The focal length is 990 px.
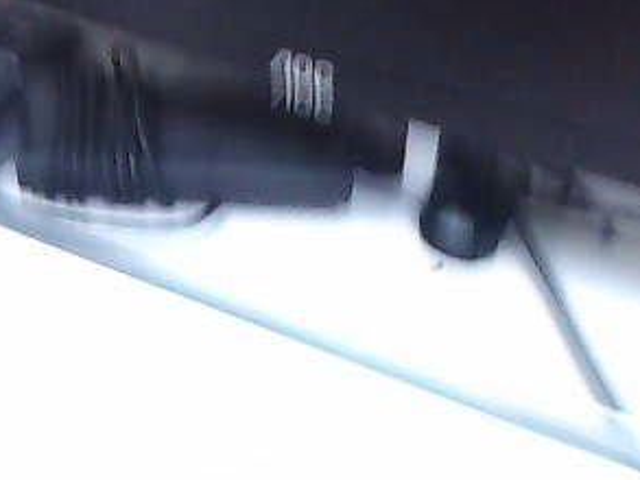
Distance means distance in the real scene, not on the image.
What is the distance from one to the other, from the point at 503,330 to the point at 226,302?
4.45 inches

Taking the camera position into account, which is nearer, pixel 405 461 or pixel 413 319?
pixel 405 461

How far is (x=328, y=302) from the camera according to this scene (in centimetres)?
40.6

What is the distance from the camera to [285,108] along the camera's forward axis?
455 mm

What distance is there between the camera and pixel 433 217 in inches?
17.54

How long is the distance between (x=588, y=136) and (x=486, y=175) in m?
0.102

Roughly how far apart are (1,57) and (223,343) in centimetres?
18.4

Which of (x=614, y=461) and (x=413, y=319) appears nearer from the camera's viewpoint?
(x=614, y=461)

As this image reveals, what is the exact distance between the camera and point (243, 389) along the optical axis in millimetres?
359

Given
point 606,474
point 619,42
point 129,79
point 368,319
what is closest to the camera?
point 619,42

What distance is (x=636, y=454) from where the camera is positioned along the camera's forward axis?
0.363 metres

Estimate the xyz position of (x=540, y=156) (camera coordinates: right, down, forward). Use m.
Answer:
(0.074, -0.028, 0.353)

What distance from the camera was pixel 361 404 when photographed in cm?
36.3

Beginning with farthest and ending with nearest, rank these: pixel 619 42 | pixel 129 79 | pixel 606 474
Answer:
pixel 129 79, pixel 606 474, pixel 619 42

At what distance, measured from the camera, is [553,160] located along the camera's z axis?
35.2 centimetres

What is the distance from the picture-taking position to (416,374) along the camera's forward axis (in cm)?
37.9

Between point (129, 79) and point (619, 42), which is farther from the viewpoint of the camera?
point (129, 79)

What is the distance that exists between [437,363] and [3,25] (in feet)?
0.879

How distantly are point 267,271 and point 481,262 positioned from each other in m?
0.097

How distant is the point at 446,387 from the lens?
0.376 metres

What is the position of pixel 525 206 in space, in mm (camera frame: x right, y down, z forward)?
(89, -14, 453)

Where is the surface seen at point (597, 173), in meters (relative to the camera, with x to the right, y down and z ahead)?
(0.092, -0.021, 0.349)

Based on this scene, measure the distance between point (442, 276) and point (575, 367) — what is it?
68 millimetres
